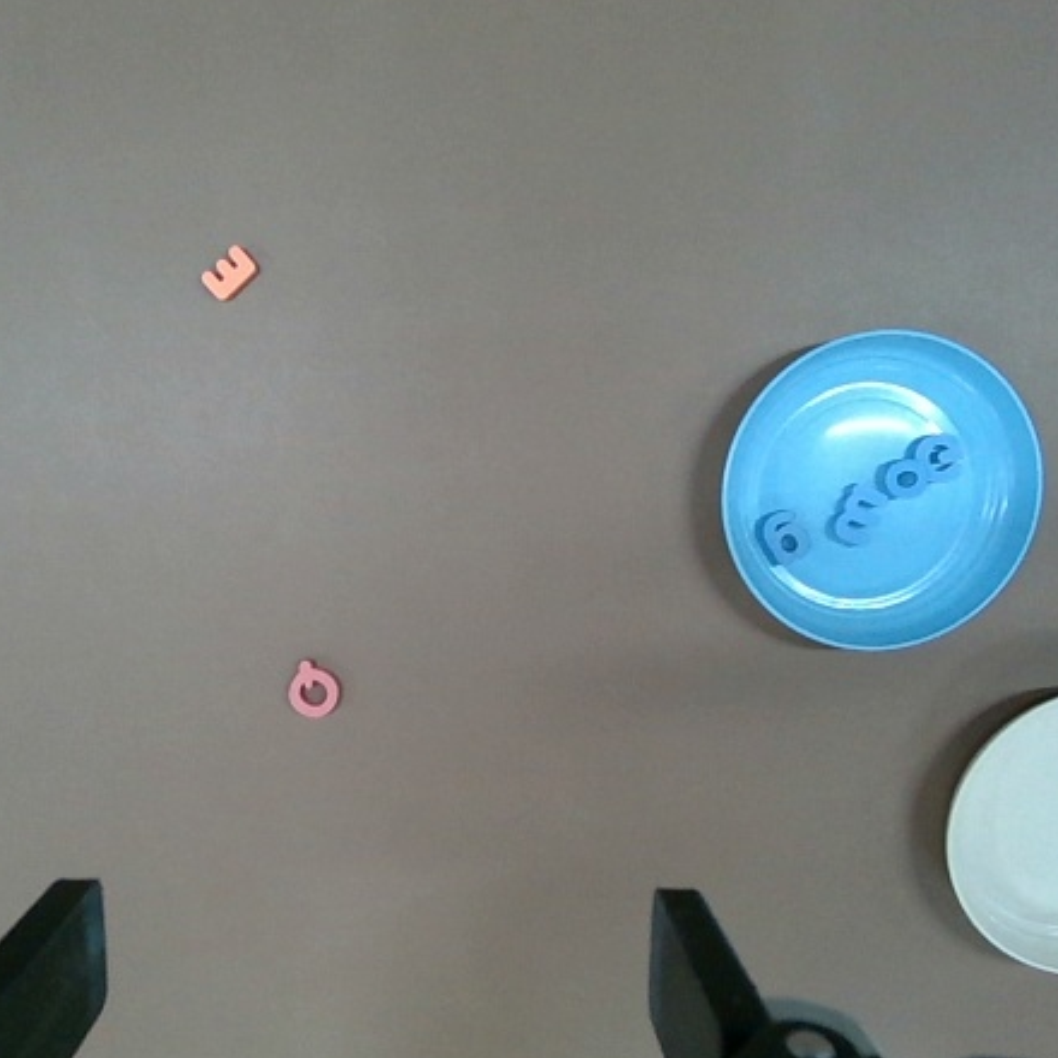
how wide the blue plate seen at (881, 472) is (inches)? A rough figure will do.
approximately 8 inches
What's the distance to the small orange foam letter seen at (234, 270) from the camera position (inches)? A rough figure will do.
approximately 23 inches
